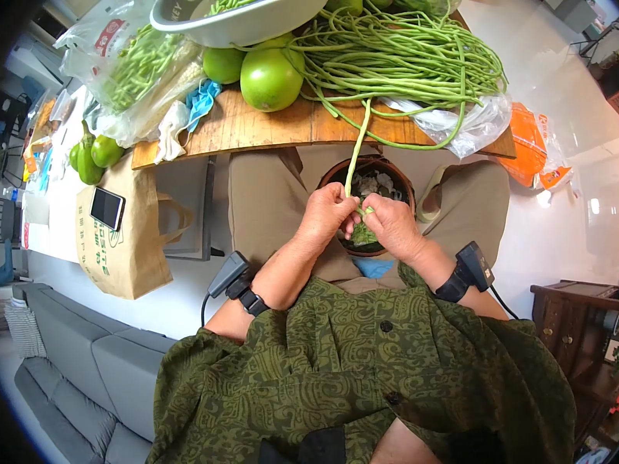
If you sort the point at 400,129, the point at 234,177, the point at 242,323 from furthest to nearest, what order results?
the point at 234,177, the point at 400,129, the point at 242,323

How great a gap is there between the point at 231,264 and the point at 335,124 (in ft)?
0.826

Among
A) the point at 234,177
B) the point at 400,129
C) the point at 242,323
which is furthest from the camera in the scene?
the point at 234,177

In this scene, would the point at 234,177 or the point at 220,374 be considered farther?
the point at 234,177

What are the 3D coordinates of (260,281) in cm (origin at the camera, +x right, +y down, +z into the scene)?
(-6.5, 6.6, 30.9)

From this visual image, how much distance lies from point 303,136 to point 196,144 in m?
0.187

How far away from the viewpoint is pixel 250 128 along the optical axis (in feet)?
1.136

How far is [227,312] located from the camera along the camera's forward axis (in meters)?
0.301

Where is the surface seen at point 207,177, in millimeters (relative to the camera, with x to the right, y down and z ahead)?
(-351, -183, 748)

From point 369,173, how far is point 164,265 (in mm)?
581

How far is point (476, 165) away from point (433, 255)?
245 mm

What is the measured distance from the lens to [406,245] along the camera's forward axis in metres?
0.310

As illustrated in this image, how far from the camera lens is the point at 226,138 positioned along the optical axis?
350 mm

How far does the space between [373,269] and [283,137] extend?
284 millimetres

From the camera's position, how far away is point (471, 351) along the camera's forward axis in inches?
6.36

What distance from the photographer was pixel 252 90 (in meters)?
0.270

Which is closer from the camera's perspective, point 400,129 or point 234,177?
point 400,129

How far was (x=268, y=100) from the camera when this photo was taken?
0.280 m

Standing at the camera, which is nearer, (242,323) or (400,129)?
(242,323)

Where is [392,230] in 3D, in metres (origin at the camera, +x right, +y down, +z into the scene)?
(0.115, -0.002, 0.315)

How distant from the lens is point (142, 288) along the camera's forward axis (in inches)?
17.04

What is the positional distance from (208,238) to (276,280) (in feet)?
1.797

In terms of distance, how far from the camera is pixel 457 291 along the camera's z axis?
28.1cm
